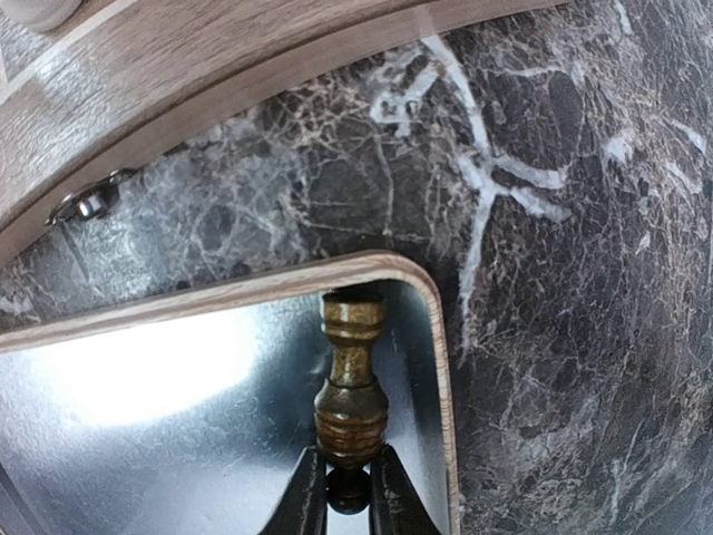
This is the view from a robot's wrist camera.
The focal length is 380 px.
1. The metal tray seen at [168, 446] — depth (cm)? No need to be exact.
About 9 cm
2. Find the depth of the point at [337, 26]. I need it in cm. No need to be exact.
About 6 cm
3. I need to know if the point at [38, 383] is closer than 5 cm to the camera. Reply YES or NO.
NO
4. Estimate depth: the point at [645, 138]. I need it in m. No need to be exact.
About 0.09 m
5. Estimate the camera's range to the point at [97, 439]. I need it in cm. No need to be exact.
About 9 cm
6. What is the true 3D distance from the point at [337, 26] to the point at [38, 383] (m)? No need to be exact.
About 0.12 m
